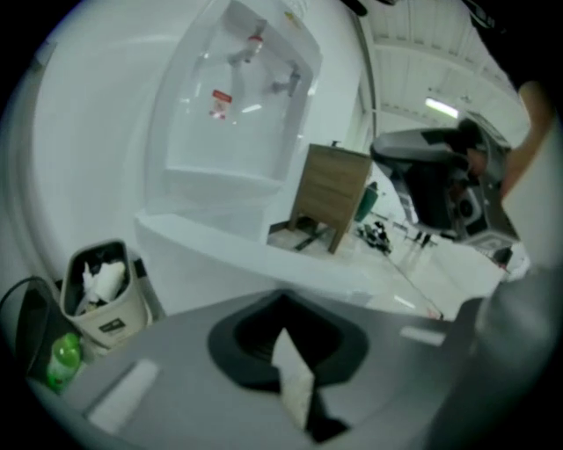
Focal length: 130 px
camera distance the spot at <349, 249> minus the spot at <221, 156> - 97.5 cm
more distant of the spot at <269, 137> / the spot at <354, 182> - the spot at <354, 182>
range to the spot at <353, 228> - 193.2 cm
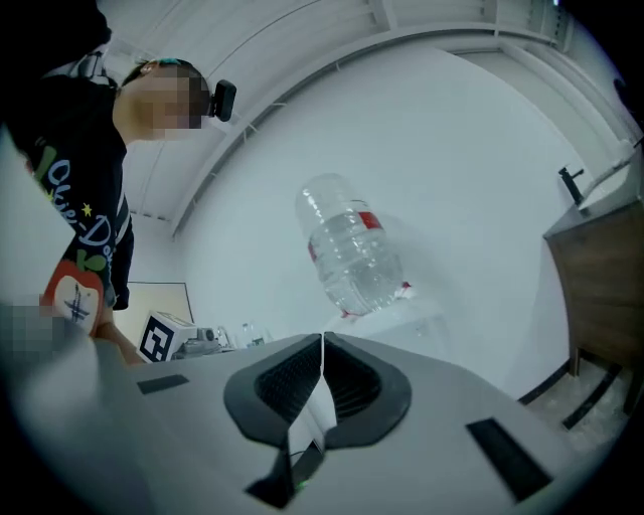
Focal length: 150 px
more distant of the spot at <351, 202> / the spot at <289, 122> - the spot at <289, 122>
range to the spot at <309, 285> - 77.3 cm
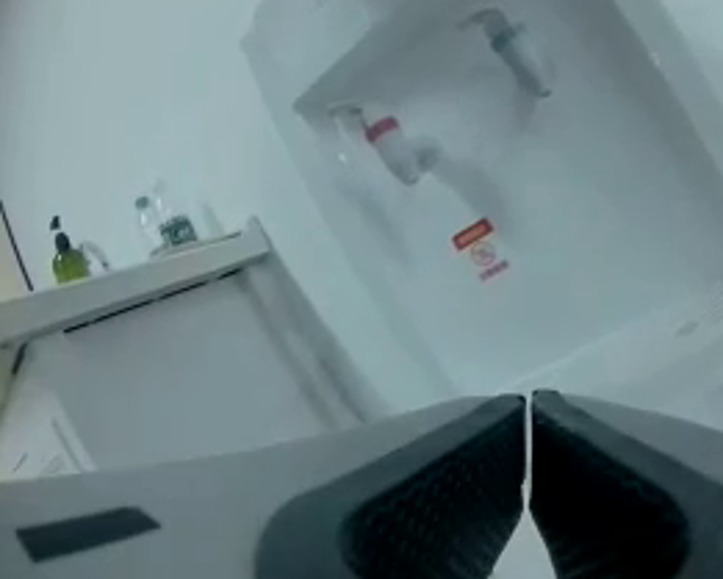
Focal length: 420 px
more distant of the spot at <544, 314> / the spot at <195, 217> - the spot at <195, 217>
range to the spot at <652, 256> - 24.1 cm
